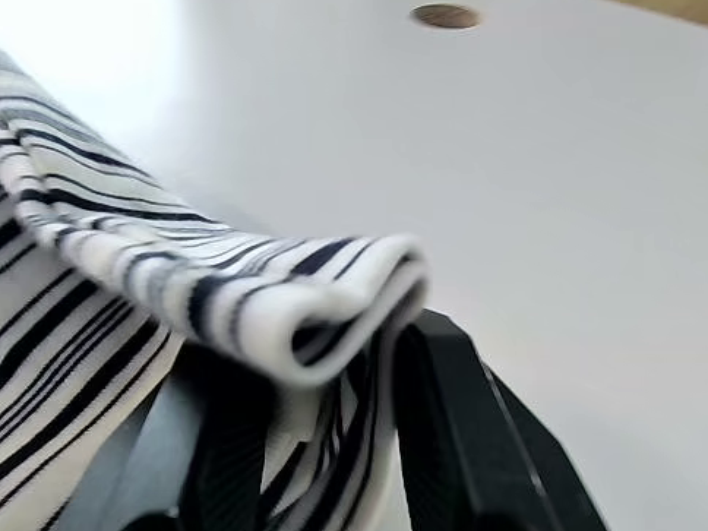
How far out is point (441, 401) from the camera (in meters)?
0.06

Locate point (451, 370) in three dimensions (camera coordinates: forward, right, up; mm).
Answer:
(66, 14, -16)

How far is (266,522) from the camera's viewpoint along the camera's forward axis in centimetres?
9.3

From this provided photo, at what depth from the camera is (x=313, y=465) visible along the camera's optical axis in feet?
0.31

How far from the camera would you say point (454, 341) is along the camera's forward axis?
71mm

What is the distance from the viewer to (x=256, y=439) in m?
0.07

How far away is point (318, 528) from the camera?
93 mm

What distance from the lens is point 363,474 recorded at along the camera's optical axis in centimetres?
9.4

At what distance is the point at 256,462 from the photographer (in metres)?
0.07

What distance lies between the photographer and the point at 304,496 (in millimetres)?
95
